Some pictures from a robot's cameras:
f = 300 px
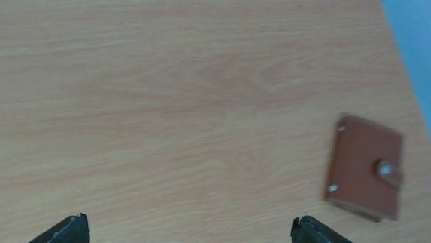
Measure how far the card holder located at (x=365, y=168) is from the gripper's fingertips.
It's 31.4 cm.
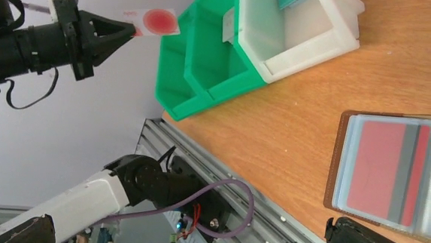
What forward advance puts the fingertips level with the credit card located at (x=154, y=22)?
40.5 cm.
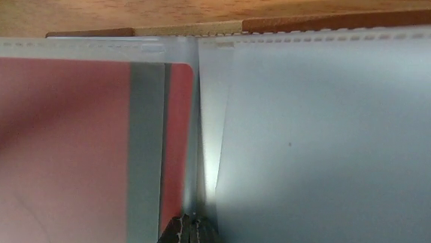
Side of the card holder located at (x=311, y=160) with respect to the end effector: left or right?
Confirmed: right.
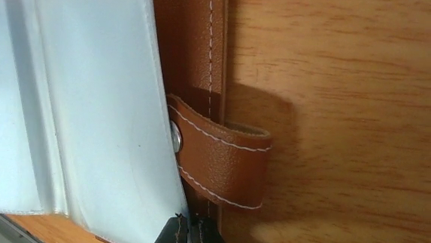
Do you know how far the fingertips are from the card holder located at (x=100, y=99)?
Something like 5.2 cm.
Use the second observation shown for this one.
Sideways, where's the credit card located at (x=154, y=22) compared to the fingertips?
About 5.6 cm to the left.
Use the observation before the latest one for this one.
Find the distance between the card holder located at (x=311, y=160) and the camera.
It's about 6.5 cm away.
